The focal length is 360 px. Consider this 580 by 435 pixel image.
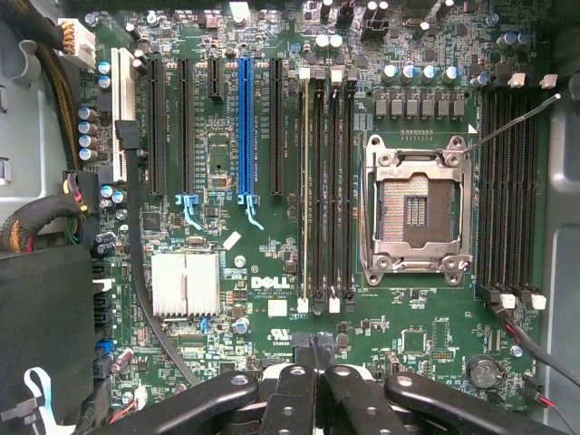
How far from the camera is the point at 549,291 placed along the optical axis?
0.796 ft

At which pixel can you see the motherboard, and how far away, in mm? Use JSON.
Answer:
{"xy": [226, 163], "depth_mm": 245}

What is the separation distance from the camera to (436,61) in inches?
9.45

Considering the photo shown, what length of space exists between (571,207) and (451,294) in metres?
0.093

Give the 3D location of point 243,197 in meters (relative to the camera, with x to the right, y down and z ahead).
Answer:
(-0.030, -0.016, 0.233)

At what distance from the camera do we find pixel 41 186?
217mm

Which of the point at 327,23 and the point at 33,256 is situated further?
the point at 327,23

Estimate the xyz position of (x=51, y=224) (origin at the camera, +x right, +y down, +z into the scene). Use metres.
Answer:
(-0.143, 0.001, 0.212)

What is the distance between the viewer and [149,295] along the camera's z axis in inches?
9.84

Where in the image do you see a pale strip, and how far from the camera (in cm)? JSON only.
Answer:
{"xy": [304, 182], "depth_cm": 24.0}

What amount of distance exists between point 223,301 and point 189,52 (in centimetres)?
17.3

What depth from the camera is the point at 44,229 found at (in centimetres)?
20.7

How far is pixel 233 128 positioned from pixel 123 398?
20.7cm

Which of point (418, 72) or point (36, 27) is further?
point (418, 72)

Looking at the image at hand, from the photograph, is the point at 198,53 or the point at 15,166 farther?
the point at 198,53

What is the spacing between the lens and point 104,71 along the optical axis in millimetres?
234

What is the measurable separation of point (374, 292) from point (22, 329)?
0.203m

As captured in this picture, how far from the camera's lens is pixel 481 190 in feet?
0.795

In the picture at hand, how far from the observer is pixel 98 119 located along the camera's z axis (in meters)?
0.243
